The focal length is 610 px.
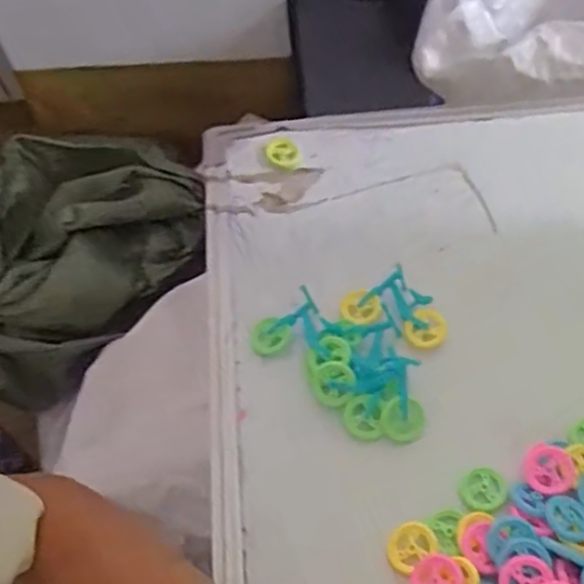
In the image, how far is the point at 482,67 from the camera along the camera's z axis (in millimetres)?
667

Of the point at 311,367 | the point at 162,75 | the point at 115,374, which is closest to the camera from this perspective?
the point at 311,367

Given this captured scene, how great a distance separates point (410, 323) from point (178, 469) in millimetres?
306

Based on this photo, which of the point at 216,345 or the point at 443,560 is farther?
the point at 216,345

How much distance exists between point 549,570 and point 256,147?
0.428 metres

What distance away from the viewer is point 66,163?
1.123m

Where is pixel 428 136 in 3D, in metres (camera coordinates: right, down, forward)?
(0.128, -0.139, 0.570)

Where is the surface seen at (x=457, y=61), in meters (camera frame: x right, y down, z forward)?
(0.185, -0.247, 0.689)

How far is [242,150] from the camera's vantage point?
584 mm

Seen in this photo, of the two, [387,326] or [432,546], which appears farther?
[387,326]

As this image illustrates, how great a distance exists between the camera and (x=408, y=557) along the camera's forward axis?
33.4cm

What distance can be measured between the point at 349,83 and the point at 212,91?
1.063 feet

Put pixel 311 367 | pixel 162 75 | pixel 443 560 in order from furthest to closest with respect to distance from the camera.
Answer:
pixel 162 75 > pixel 311 367 > pixel 443 560

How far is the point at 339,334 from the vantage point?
0.424m

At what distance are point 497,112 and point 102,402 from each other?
1.813 ft

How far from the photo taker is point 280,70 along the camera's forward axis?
4.211 ft

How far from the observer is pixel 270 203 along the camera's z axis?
21.06 inches

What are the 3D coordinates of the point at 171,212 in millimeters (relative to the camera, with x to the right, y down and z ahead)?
(-174, -113, 1003)

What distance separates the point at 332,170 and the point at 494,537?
34.8 cm

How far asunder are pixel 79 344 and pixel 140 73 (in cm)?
59.6

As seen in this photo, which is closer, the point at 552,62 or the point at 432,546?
the point at 432,546

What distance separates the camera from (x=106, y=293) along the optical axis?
0.968 meters

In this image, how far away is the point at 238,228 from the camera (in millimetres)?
521
